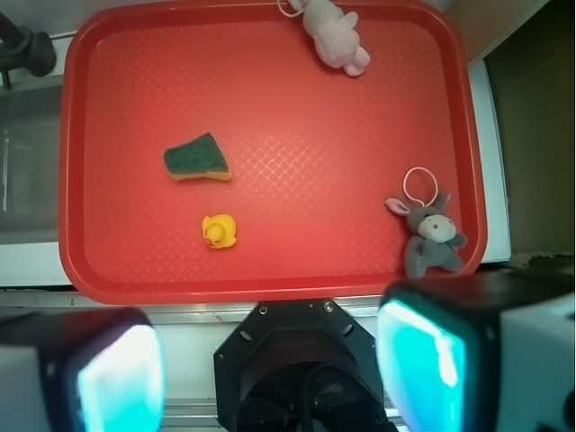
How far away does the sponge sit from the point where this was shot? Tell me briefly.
28.3 cm from the camera.
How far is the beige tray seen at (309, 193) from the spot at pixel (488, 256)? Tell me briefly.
I can't spot any beige tray.
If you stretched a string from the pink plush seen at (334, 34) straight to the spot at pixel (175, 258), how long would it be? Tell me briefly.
About 26.7 cm.
